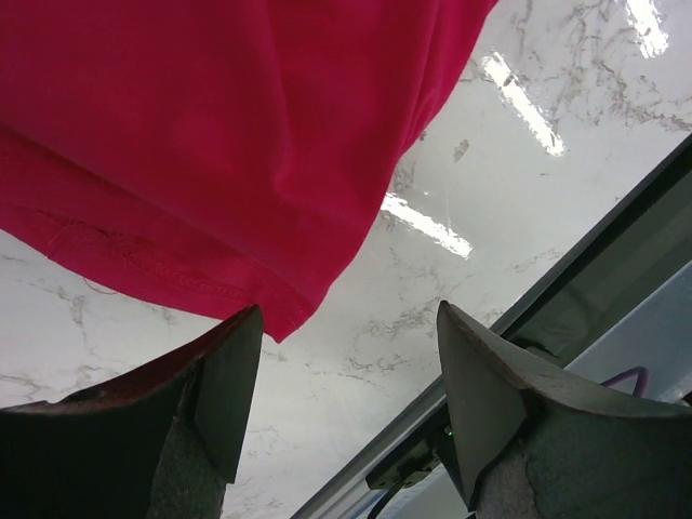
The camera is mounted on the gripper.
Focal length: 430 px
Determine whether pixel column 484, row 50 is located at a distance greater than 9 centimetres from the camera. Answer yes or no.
Yes.
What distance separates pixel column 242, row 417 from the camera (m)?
The range from the camera to pixel column 242, row 417 is 0.125 metres.
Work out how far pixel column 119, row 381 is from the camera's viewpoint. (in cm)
Relative to the camera, pixel column 119, row 381 sits at a depth of 8.3 centimetres.
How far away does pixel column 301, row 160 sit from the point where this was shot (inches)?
The estimated depth of pixel column 301, row 160 from the camera is 6.1 inches.
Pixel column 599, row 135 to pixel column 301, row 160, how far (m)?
Pixel column 301, row 160 lies at a distance from pixel column 599, row 135 of about 0.169 metres.
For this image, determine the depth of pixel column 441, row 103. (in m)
The depth of pixel column 441, row 103 is 0.166 metres.
